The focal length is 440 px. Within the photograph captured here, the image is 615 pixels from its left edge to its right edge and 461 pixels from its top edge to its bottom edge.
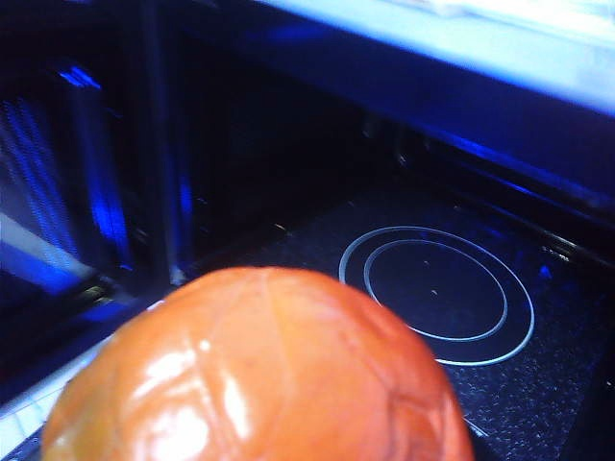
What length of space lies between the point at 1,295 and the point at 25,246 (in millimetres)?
36

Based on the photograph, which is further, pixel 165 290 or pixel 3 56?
pixel 165 290

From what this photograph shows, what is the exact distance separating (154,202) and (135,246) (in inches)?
1.78

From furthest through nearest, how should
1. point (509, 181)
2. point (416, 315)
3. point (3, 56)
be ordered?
1. point (509, 181)
2. point (416, 315)
3. point (3, 56)

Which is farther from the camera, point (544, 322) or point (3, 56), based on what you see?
point (544, 322)

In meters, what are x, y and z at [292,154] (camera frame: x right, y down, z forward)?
(-0.019, -0.070, 0.406)

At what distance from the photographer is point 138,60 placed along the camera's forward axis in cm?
24.6

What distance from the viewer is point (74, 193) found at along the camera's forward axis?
27.2 centimetres

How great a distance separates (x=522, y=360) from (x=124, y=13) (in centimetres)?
33.7

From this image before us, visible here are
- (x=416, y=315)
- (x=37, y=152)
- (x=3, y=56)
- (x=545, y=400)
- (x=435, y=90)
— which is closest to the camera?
(x=435, y=90)

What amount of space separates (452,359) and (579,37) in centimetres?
21.6

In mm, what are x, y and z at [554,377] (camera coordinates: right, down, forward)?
(170, 105, 309)

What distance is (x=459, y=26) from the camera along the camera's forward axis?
0.18m

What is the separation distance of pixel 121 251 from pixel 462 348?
10.21 inches

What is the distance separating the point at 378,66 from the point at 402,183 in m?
0.34

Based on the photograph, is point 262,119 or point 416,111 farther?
point 262,119

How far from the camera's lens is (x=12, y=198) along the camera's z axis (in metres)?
0.25

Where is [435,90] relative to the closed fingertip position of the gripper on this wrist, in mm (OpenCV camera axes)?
(52, -86, 59)

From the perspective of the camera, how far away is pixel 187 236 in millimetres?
335

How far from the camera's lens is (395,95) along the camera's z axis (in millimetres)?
167

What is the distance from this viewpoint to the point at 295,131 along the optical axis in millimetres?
393

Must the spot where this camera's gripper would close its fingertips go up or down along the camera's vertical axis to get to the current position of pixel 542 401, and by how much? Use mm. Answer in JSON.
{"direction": "down", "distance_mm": 78}

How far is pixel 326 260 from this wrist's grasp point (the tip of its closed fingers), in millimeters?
287

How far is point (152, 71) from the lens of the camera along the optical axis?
254 mm

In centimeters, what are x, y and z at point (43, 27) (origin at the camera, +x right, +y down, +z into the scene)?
(-12.7, -9.5, 20.6)

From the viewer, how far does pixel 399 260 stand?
393 millimetres

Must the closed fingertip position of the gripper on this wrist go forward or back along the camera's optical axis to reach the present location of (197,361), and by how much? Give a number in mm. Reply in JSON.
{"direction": "back", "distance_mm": 33}
